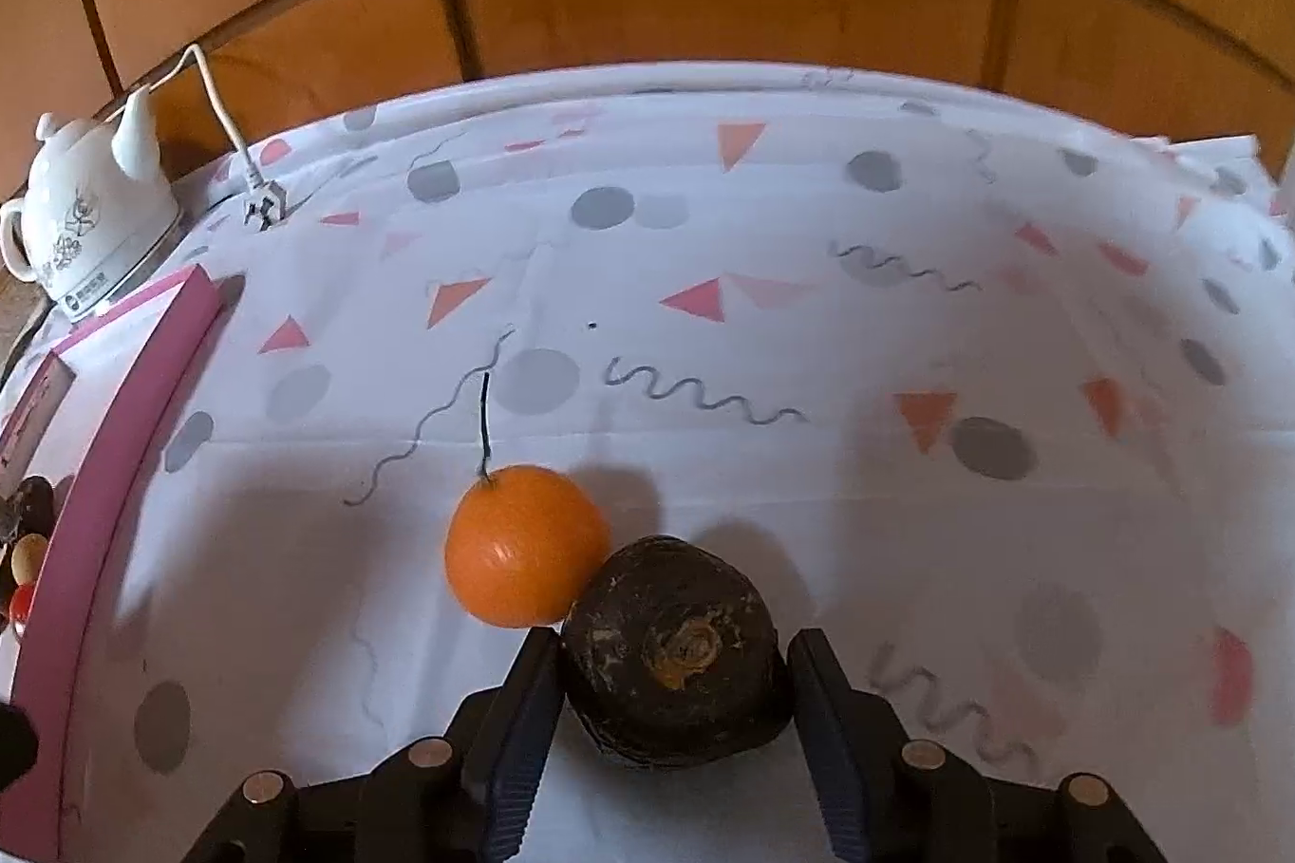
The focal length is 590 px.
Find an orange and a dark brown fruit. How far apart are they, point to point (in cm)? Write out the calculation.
Orange: pixel (526, 540), depth ≈ 12.5 cm
Dark brown fruit: pixel (674, 673), depth ≈ 10.7 cm
Difference across the image ≈ 4.0 cm
Depth difference = 12.5 - 10.7 = 1.8 cm
Distance = √(difference across the image² + depth difference²) = √(4.0² + 1.8²) = 4.4 cm
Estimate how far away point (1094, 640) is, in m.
0.13
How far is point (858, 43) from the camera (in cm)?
31.0
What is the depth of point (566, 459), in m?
0.18
